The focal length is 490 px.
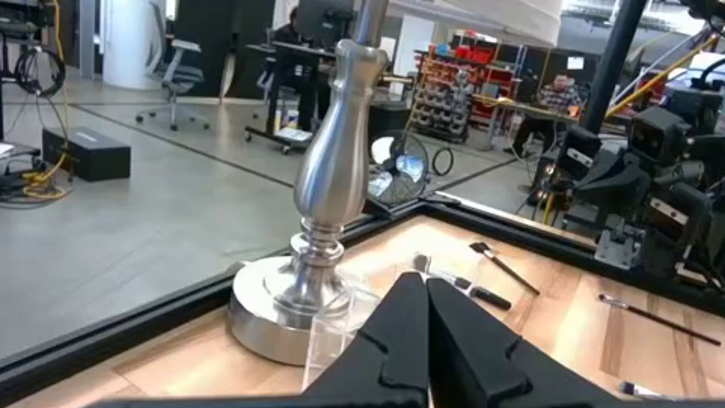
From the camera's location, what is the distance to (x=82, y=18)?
14.222 ft

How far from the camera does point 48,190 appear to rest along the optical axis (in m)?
2.325

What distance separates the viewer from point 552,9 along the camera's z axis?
294mm

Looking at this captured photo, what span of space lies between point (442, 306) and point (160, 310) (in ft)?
1.029

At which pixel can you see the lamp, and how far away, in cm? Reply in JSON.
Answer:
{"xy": [326, 194], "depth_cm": 38.4}

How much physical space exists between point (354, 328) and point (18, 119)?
3.390 meters

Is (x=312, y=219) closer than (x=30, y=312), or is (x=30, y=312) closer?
(x=312, y=219)

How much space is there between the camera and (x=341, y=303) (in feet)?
1.278

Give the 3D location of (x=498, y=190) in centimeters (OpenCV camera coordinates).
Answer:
(94.7, -9.4, 336.5)

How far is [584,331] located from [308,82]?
3609mm

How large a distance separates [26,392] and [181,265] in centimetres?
172.6

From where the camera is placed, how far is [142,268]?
185.6 cm

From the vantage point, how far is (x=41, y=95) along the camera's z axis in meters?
3.132

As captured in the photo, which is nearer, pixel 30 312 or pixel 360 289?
pixel 360 289

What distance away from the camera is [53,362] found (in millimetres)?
291

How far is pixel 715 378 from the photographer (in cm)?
37.3

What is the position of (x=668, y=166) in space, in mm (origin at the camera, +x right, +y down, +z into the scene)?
(341, -42, 526)

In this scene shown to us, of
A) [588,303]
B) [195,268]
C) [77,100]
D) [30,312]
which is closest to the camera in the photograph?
[588,303]
